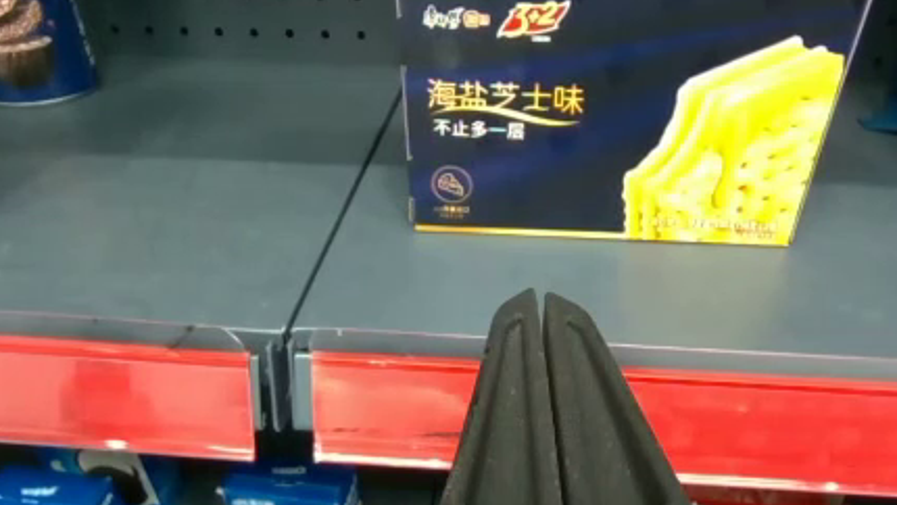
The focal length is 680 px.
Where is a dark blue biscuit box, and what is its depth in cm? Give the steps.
Location: (633, 103)
Edges: (405, 103), (837, 103)
Apparent size = 837 − 405 = 432 px
Physical size ≈ 16.4 cm
Depth = focal length × physical size ÷ apparent size = 680 × 16.4 ÷ 432 = 25.8 cm
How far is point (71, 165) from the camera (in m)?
0.346
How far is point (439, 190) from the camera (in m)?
0.289
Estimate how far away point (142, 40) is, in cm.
47.2
